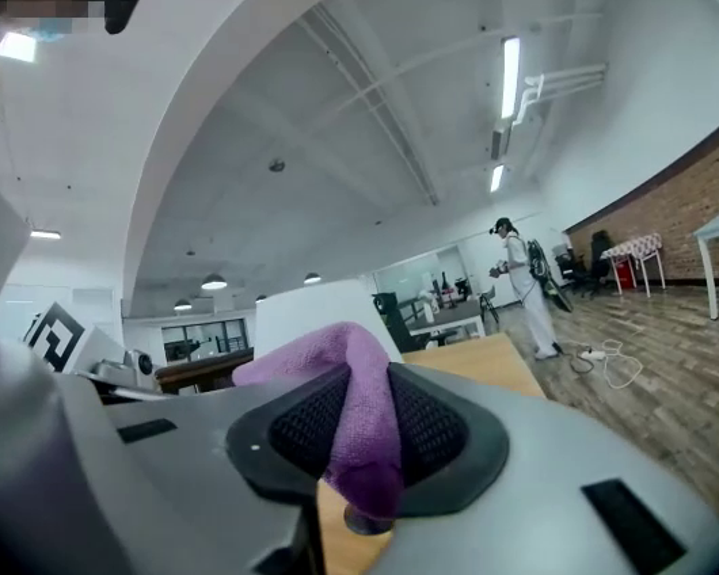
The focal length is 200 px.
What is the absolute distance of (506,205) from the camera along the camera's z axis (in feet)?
15.011

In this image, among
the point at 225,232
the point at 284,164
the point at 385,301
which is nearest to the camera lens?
the point at 385,301

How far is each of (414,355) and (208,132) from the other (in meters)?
3.481

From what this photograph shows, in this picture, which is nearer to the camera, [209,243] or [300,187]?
[300,187]

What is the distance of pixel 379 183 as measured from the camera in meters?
4.294

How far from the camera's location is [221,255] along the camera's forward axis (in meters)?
5.422

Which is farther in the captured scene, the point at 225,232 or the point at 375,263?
the point at 375,263

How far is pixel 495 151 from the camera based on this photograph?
2.491 metres

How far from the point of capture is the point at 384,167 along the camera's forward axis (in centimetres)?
370.7

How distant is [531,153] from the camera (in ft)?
9.674

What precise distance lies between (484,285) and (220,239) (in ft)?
24.116

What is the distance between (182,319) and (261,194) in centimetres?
532.8

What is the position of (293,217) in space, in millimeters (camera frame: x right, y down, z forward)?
(-1684, -1747, 4864)

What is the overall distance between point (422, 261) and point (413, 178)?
267.4cm

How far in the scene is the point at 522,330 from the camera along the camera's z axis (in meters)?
2.912

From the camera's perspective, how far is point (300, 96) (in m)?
1.876

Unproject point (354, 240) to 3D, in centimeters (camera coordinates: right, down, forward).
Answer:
(-16.6, -156.8, 671.9)

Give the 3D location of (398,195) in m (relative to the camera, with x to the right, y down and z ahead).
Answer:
(1.027, -2.432, 5.033)

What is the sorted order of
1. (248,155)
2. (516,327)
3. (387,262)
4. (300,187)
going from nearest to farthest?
(248,155)
(516,327)
(300,187)
(387,262)

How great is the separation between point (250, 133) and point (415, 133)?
98.20 inches

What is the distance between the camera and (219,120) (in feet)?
5.922

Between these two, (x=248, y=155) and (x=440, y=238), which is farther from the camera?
(x=440, y=238)

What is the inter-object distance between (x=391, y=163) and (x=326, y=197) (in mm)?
1633
